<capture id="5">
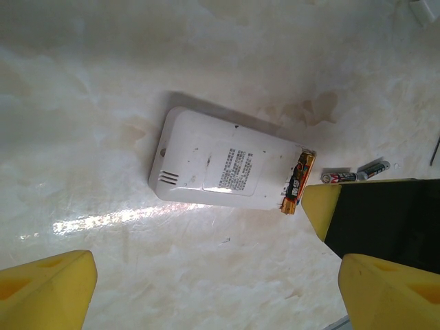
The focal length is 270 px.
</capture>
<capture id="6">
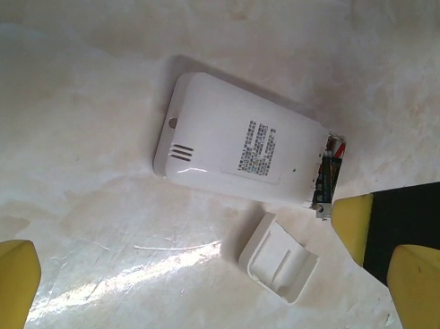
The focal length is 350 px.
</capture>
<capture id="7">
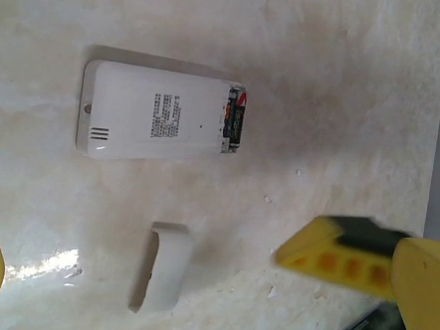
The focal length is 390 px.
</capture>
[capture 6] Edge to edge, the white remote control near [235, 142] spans 5.2 cm.
